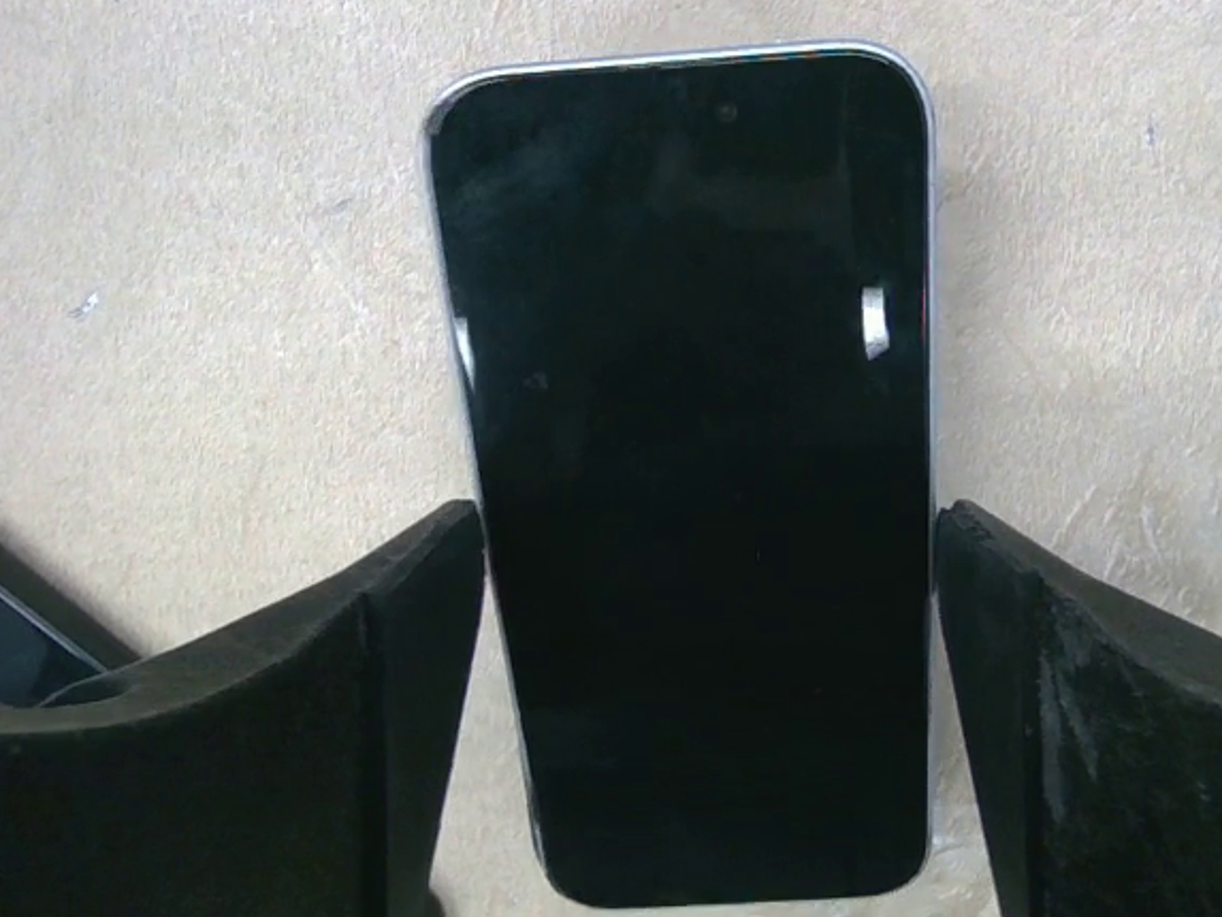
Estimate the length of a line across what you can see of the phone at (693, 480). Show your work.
True size: about 7.5 cm
Opposite edges: (480, 496), (931, 463)
Apparent size = sqrt((931 - 480)^2 + (496 - 463)^2) = 452 px
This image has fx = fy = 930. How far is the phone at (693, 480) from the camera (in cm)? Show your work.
Distance from the camera = focal length * true size / apparent size = 930 * 7.5 / 452 = 15.4 cm
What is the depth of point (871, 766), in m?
0.165
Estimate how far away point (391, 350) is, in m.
0.174
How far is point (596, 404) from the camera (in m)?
0.150
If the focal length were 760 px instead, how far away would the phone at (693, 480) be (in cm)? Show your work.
Distance from the camera = focal length * true size / apparent size = 760 * 7.5 / 452 = 12.6 cm
